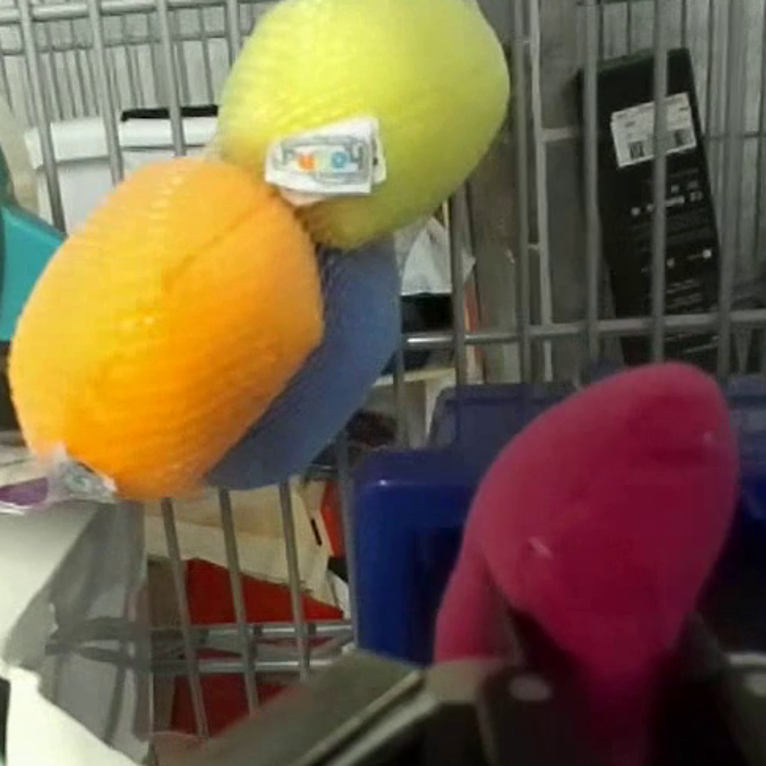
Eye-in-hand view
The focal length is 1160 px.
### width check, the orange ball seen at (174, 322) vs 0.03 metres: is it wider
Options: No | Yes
Yes

